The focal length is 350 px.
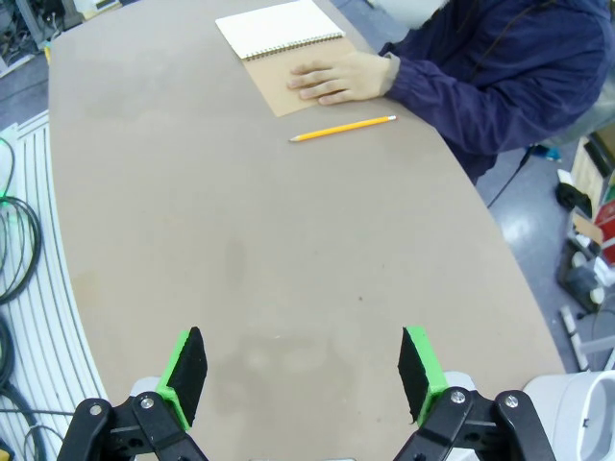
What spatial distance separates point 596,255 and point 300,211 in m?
1.85

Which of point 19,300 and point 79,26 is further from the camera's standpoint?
point 79,26

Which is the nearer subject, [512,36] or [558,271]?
[512,36]

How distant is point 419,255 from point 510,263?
15.9 centimetres

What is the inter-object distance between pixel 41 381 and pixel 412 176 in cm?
71.3

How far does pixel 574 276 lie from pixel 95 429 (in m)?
1.96

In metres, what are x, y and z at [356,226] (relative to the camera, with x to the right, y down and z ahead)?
(0.065, -0.016, 0.458)

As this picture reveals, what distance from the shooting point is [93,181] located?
1.426 ft

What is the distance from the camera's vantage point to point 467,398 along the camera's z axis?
8.4 cm

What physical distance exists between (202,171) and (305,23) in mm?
371

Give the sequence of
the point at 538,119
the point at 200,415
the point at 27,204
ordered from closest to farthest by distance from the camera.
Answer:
1. the point at 200,415
2. the point at 538,119
3. the point at 27,204

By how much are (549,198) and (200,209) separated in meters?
1.90

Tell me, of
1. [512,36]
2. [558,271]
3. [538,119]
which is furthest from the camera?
[558,271]

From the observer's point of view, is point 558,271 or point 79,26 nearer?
point 79,26

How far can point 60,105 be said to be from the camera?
472mm

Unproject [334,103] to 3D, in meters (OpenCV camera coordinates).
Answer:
(0.043, -0.213, 0.523)

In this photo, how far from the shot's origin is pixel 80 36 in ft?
1.75

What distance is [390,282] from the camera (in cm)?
43.7

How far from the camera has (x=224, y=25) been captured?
1.845 feet

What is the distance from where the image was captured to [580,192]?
5.153 feet

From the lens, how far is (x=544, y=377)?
0.39m

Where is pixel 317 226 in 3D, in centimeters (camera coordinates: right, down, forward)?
(1.3, -1.6, 45.1)

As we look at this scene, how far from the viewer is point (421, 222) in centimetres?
47.1
